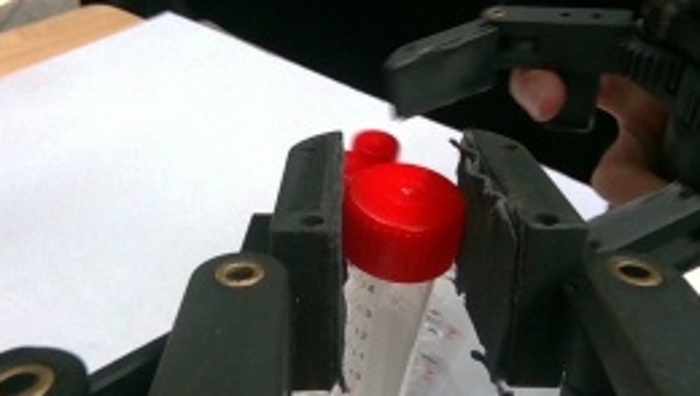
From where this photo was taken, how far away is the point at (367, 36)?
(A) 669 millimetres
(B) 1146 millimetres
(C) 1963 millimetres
B
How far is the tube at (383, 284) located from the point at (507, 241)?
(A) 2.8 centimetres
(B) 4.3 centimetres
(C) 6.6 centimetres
A
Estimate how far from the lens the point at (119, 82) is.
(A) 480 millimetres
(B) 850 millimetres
A
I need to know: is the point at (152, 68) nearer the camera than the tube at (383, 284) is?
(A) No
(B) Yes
A
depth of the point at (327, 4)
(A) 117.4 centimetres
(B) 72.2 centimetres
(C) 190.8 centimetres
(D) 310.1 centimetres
A
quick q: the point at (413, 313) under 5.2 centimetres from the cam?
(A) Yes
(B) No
B
